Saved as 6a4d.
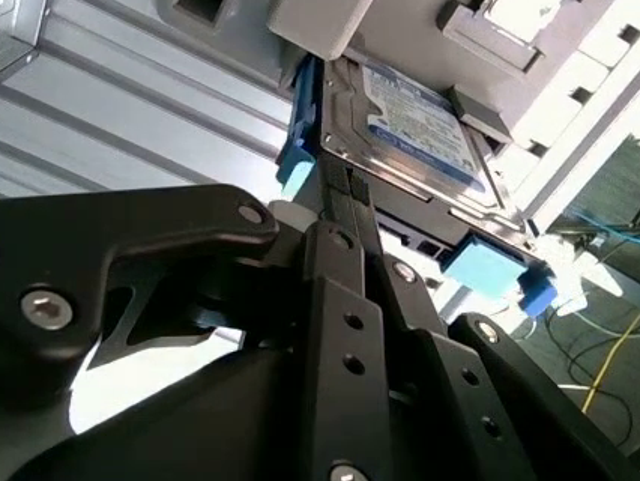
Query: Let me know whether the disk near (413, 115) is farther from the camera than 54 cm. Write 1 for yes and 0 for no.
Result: 0
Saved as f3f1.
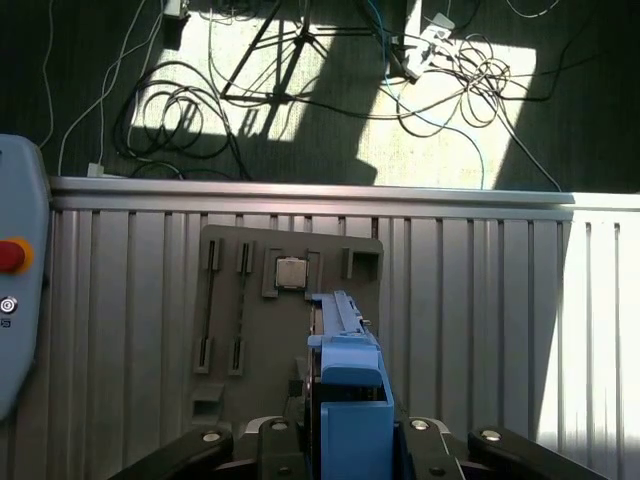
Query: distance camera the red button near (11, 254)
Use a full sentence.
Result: As far as I can tell, the red button near (11, 254) is 38.1 cm from the camera.
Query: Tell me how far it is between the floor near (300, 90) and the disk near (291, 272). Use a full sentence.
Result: Measured point to point, the floor near (300, 90) and the disk near (291, 272) are 105.0 cm apart.
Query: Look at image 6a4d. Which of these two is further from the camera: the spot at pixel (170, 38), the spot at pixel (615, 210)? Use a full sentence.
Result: Of the two, the spot at pixel (170, 38) and the spot at pixel (615, 210), the farther is the spot at pixel (615, 210).
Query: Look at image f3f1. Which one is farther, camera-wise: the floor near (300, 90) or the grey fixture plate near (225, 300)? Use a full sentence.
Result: Of the floor near (300, 90) and the grey fixture plate near (225, 300), the camera is farther from the floor.
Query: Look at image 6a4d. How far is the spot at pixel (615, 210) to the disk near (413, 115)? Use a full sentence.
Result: Taking depth into account, the spot at pixel (615, 210) and the disk near (413, 115) are 122.0 cm apart.
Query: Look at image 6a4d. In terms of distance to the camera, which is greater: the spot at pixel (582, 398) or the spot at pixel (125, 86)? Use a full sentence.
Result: Comparing how far the spot at pixel (582, 398) and the spot at pixel (125, 86) are from the camera, the farther is the spot at pixel (582, 398).
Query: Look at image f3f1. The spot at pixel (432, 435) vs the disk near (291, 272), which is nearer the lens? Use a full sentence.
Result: Of the spot at pixel (432, 435) and the disk near (291, 272), the lower depth value goes to the spot at pixel (432, 435).
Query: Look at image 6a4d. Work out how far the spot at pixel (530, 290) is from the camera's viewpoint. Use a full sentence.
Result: In camera coordinates, the spot at pixel (530, 290) has a depth of 23.8 cm.
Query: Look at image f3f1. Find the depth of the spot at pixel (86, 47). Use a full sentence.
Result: Looking through the camera, the spot at pixel (86, 47) is about 127.1 cm away.
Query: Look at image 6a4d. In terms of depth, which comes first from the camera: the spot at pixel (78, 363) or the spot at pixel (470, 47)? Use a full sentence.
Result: Comparing how far the spot at pixel (78, 363) and the spot at pixel (470, 47) are from the camera, the nearer is the spot at pixel (78, 363).
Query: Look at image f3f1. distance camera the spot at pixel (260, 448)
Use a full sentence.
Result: From the lens, the spot at pixel (260, 448) is about 10.1 cm away.
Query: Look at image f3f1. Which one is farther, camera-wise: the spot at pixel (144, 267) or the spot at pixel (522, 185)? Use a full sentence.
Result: Of the spot at pixel (144, 267) and the spot at pixel (522, 185), the one with the larger depth is the spot at pixel (522, 185).
